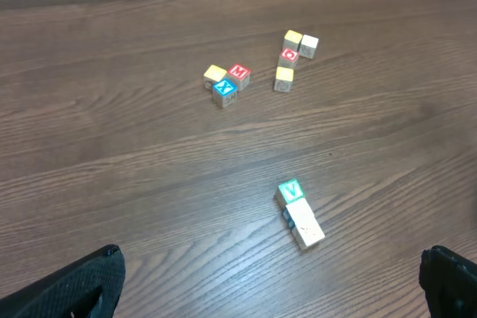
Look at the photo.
Before I do anything, I need to know how wide the pale wooden block at pixel x=224, y=89 is.
0.041 meters
Checking: how far is the pale wooden block at pixel x=224, y=89 from my camera right now?
0.472 meters
